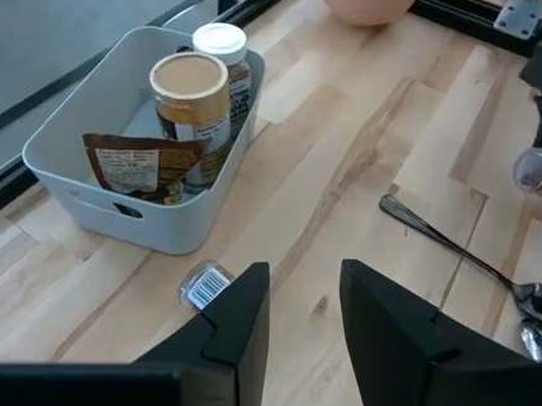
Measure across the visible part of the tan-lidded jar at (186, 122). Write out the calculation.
Actual size ≈ 5.1 cm
Endpoints: (163, 128), (228, 113)
Size in pixels = √((228 - 163)² + (128 - 113)²) = 67 px
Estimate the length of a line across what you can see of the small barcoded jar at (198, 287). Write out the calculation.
Actual size ≈ 3.8 cm
Endpoints: (183, 303), (221, 265)
Size in pixels = √((221 - 183)² + (303 - 265)²) = 54 px
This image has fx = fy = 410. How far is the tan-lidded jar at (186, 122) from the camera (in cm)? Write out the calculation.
Distance = focal length × actual size / size in pixels = 410 × 5.1 / 67 = 31.2 cm
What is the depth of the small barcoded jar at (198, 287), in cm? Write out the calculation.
Distance = focal length × actual size / size in pixels = 410 × 3.8 / 54 = 28.9 cm
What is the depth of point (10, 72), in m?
1.811
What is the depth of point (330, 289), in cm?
33.4
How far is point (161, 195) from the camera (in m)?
0.326
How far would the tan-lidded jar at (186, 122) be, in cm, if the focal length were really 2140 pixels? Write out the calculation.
Distance = focal length × actual size / size in pixels = 2140 × 5.1 / 67 = 162.9 cm
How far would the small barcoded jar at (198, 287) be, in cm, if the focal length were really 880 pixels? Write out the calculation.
Distance = focal length × actual size / size in pixels = 880 × 3.8 / 54 = 61.9 cm
